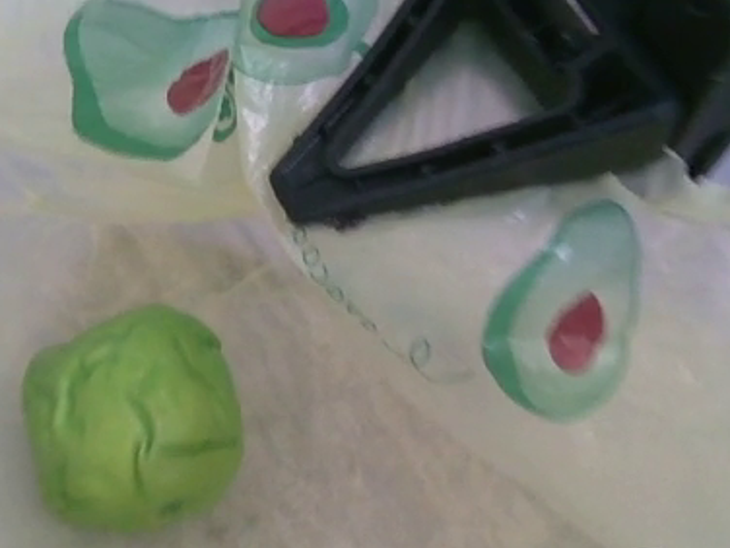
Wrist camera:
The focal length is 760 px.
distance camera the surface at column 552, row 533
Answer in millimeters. 300 millimeters
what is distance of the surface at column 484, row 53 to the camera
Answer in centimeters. 17.8 centimeters
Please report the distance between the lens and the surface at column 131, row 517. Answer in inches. 8.7 inches
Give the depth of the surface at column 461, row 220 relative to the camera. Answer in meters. 0.172 meters
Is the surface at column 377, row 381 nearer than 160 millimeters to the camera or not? No
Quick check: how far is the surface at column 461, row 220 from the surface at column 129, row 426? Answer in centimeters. 11.6 centimeters
